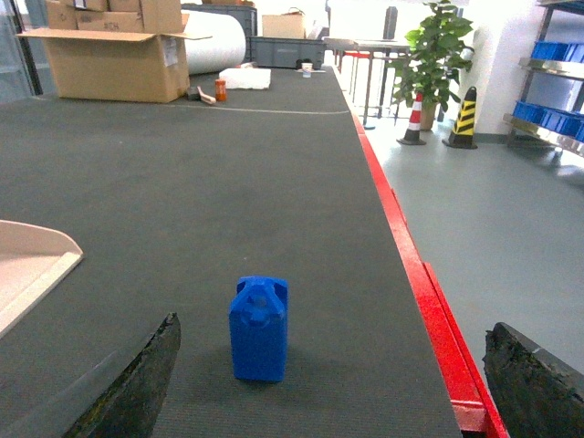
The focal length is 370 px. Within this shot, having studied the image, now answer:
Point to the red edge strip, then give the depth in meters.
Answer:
(429, 302), 0.443 meters

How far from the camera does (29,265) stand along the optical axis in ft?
1.54

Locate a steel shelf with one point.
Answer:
(550, 136)

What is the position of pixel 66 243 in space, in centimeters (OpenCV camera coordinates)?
(-31.7, 2.3, 49.2)

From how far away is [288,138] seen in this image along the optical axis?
1.07 metres

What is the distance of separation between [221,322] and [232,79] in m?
1.68

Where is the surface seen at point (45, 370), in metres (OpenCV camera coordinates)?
(-0.234, 0.133, 0.334)

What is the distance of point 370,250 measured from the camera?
540 millimetres

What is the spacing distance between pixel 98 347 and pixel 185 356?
15.5cm

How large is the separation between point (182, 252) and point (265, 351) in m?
0.26

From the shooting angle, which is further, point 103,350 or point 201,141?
point 201,141

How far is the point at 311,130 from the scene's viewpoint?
1.15 metres

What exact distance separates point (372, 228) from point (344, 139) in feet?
1.80

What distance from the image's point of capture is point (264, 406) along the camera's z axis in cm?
30.8

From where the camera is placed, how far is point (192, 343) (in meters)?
0.26

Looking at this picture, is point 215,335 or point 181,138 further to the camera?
point 181,138

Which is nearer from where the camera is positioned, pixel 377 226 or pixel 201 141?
pixel 377 226

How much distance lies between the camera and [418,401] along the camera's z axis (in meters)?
0.32

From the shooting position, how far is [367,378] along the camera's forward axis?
0.34m
